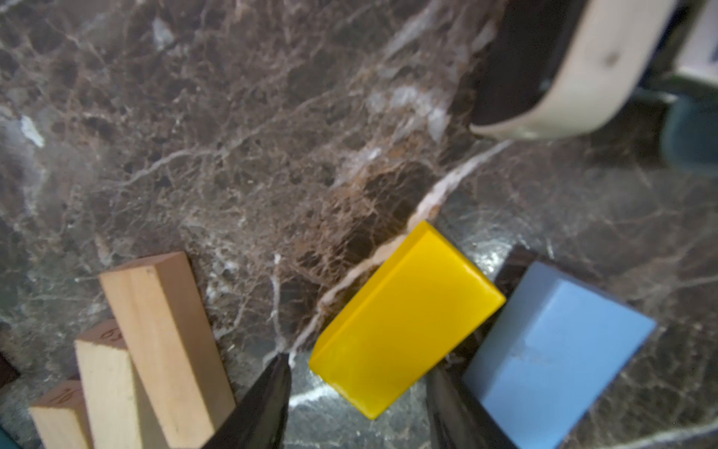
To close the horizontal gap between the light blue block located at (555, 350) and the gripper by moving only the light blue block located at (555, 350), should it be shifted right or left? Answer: Left.
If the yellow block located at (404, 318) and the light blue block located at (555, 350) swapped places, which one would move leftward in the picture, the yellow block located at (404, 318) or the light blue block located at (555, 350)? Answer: The light blue block.
